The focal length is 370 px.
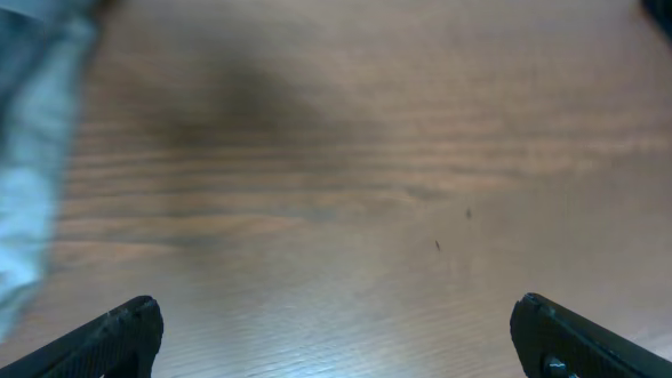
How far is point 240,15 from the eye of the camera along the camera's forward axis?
0.283 meters

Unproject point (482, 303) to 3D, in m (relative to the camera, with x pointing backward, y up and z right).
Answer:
(-0.281, -0.087, 0.111)

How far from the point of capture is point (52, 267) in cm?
22.1

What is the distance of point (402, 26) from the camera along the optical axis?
1.037 feet

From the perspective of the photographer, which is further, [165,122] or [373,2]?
[373,2]

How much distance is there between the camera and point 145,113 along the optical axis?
0.252 metres

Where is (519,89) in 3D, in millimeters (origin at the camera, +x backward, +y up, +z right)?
(-331, 90, 166)

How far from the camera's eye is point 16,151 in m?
0.209

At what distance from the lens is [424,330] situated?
26.6 cm

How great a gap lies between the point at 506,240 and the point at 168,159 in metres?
0.262

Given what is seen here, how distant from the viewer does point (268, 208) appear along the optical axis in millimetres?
258

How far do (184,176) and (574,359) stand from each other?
235 millimetres

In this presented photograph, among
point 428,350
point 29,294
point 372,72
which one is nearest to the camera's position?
point 29,294

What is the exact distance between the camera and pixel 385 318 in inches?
10.30

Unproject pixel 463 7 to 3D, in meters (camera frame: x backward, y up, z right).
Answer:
(-0.336, 0.167, 0.117)

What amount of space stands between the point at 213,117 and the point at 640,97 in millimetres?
409

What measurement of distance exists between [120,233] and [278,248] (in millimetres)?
99

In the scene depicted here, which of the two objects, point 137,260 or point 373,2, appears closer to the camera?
point 137,260

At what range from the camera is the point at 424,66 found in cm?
31.3

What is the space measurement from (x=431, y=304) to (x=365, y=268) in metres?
0.056

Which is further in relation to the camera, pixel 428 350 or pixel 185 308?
pixel 428 350

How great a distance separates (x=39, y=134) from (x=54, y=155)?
0.048 feet

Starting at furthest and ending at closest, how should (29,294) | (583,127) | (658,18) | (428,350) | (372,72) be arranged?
1. (658,18)
2. (583,127)
3. (372,72)
4. (428,350)
5. (29,294)
